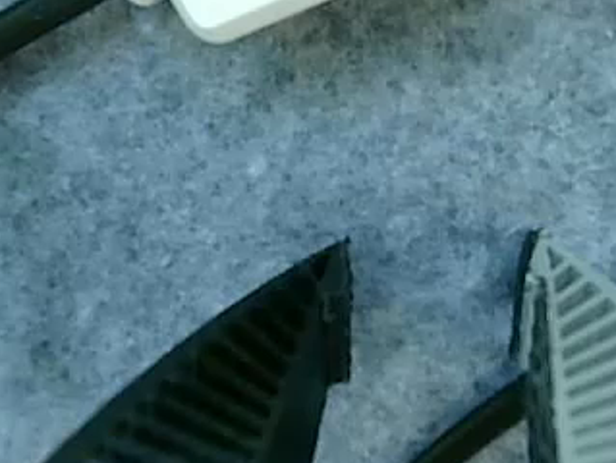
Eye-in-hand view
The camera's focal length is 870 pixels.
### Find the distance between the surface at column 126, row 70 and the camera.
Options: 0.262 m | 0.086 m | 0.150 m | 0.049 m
0.150 m

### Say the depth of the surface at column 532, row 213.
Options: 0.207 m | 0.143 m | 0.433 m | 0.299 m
0.143 m

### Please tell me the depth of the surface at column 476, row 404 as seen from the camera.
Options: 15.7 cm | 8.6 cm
15.7 cm

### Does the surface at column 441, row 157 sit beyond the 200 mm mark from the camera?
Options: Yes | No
No

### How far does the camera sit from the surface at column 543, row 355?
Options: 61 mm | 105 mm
105 mm

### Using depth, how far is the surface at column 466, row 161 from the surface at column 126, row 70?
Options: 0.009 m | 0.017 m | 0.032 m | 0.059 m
0.059 m

